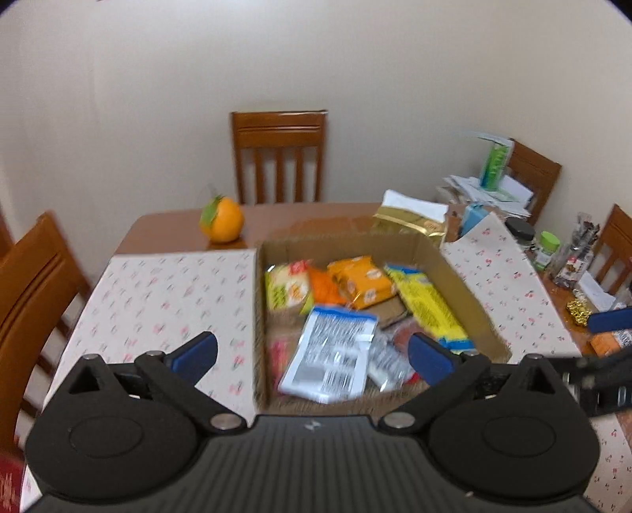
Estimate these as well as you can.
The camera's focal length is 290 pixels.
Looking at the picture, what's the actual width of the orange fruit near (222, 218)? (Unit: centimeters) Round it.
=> 8cm
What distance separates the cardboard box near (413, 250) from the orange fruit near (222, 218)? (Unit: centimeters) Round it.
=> 32cm
